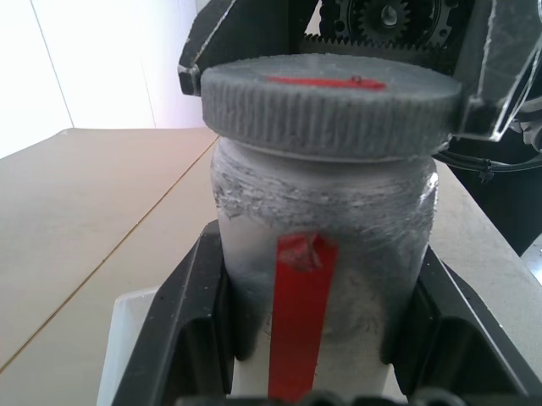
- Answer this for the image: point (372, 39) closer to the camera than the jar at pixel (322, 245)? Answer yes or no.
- no
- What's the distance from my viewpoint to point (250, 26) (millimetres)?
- roughly 73 millimetres
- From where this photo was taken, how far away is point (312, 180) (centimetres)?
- roughly 5.4 centimetres
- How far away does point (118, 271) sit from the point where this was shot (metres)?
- roughly 0.321 metres
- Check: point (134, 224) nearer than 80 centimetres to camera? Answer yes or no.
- yes
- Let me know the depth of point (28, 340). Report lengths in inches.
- roughly 9.9 inches
